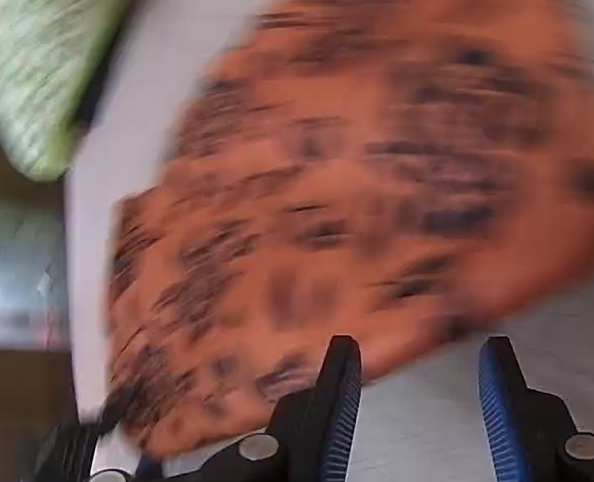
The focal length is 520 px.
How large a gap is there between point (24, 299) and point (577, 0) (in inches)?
51.00

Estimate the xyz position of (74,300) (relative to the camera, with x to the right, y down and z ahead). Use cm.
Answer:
(-41.8, 11.2, 89.5)

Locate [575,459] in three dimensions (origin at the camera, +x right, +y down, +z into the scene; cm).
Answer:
(4.1, 3.5, 6.6)

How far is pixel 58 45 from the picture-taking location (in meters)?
0.658

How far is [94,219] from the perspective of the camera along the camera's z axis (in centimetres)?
79.9

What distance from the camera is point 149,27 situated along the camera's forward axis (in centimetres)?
71.2

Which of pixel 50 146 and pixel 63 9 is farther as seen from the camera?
pixel 50 146

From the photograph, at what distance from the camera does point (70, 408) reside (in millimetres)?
1095

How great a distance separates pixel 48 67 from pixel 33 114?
11.2 cm

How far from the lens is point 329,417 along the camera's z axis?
91mm

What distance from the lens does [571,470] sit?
65 millimetres

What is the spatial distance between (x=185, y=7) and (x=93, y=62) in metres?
0.194

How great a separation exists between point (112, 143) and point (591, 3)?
0.725 meters

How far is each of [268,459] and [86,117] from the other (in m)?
0.865

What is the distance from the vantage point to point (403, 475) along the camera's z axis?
0.230 metres

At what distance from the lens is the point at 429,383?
224mm

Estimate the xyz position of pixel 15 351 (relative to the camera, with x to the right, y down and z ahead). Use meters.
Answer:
(-0.684, 0.263, 1.081)

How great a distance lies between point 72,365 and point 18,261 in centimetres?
29.3

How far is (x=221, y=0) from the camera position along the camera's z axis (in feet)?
1.713
